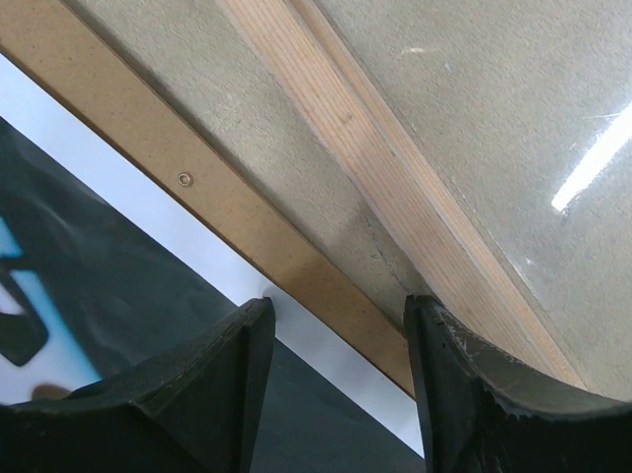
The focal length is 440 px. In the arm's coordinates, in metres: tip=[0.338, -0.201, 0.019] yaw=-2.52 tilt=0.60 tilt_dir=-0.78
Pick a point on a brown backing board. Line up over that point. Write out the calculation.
Brown backing board: at (15, 14)
Going straight down, the gripper lands at: (343, 304)
Error right in the picture ~ -0.099 m
Error up in the picture ~ 0.092 m
Picture right, in the arm's axes = (cos(yaw), sin(yaw)) = (cos(-2.52), sin(-2.52)) = (-0.813, -0.582)
Picture up, in the arm's axes = (-sin(yaw), cos(yaw)) = (0.582, -0.813)
Move = error right * picture right + error up * picture up = -0.099 * (-0.813, -0.582) + 0.092 * (0.582, -0.813) = (0.134, -0.017) m
New position = tip + move = (0.338, -0.201) + (0.134, -0.017) = (0.472, -0.218) m
Length of the move = sqrt(0.134**2 + (-0.017)**2) = 0.135 m
Already lined up (within 0.02 m)? 0.135 >= 0.02, so no
